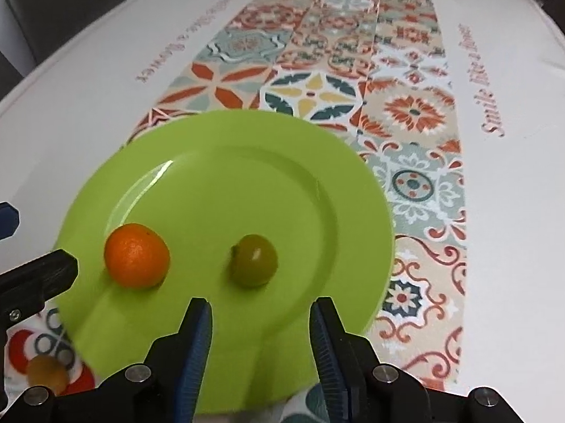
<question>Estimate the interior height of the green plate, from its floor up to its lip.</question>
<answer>1.6 cm.</answer>
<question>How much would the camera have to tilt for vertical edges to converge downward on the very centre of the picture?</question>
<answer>36°.</answer>
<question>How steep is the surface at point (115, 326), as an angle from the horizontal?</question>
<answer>21°.</answer>
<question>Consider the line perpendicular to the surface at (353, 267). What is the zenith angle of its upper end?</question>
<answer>16°.</answer>
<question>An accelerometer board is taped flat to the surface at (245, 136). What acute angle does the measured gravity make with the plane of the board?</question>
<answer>71°.</answer>
